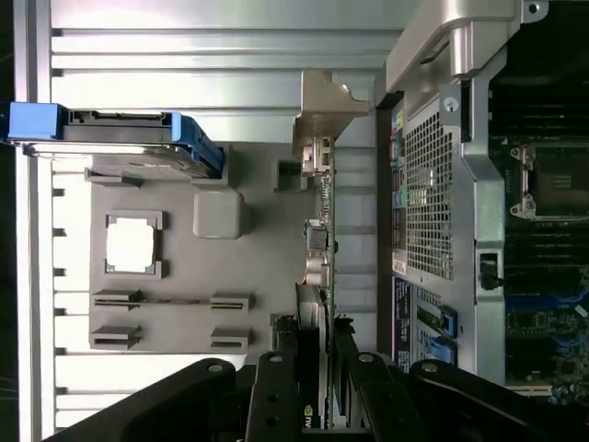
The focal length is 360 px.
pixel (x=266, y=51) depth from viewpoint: 14 in.
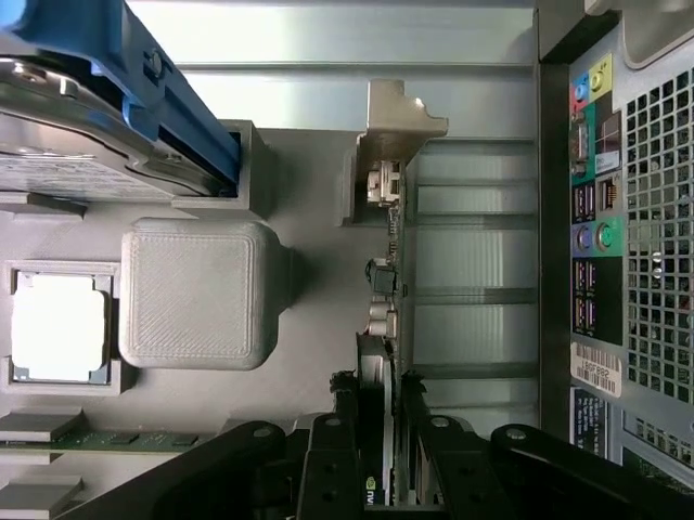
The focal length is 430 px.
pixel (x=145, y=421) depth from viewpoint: 9 in.
